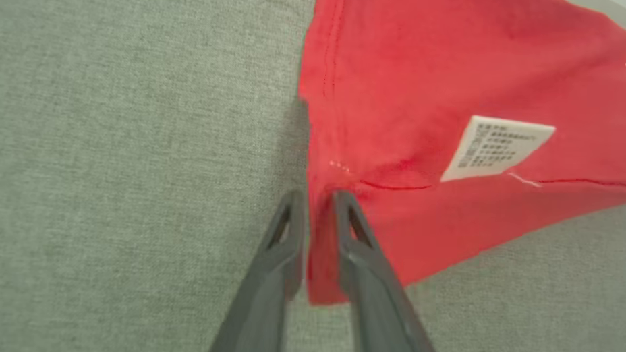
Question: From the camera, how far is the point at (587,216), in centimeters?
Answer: About 19.9 cm

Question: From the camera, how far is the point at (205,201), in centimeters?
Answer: About 13.1 cm

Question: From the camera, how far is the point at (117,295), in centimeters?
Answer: About 11.2 cm

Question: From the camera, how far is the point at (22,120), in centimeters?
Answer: About 12.1 cm

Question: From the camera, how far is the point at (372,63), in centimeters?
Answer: About 18.3 cm

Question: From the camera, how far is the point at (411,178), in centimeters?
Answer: About 16.5 cm

